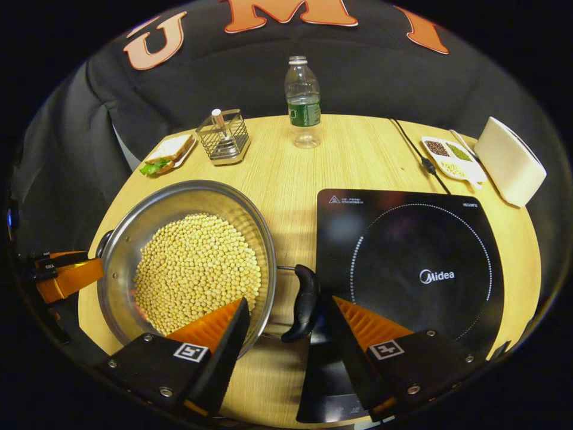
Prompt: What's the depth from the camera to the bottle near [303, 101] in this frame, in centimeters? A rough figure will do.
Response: 31

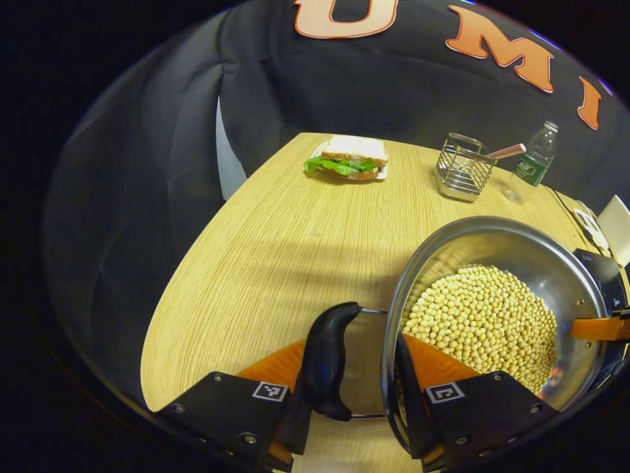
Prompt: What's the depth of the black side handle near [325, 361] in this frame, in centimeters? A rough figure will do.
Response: 10

